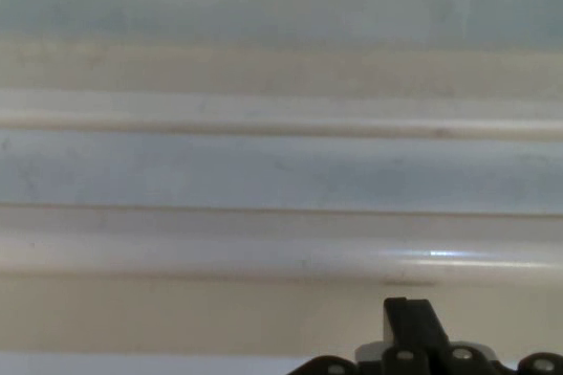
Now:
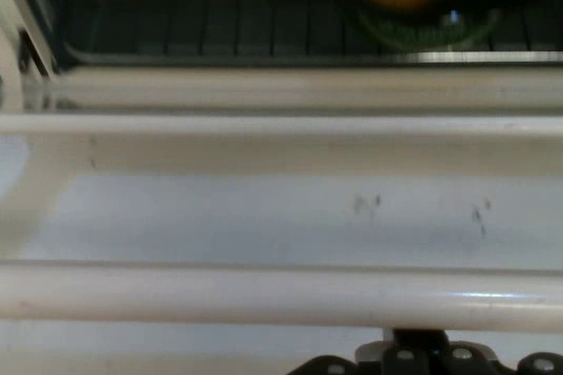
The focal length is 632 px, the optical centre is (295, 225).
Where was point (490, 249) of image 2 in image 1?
[468, 15]
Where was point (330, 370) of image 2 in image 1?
on the gripper
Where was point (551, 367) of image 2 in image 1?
on the gripper
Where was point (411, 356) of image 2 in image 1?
on the gripper
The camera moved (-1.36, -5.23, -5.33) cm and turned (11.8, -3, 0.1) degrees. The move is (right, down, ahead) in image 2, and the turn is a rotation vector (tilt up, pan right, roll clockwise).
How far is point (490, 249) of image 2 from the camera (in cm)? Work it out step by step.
Match in image 1: (468, 15)
Lens distortion: small
Corrected for the turn = (468, 15) rotated by (-11.8, 3, -0.1) degrees = (495, 150)
Disparity in y = 150 - 249 = -99 px
Pixels from centre = 150 - 225 = -75 px
Depth = (focal length * move down - pixels from centre * move ahead) / disparity = (632 * (-5.23) - (-75) * (-5.33)) / (-99) = (-3305.36 - 399.75) / (-99) = -3705.11 / (-99) = 37.4 cm
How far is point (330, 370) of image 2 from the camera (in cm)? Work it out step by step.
Match in image 1: it moves with the camera, so can't triangulate
Depth: about 13.1 cm
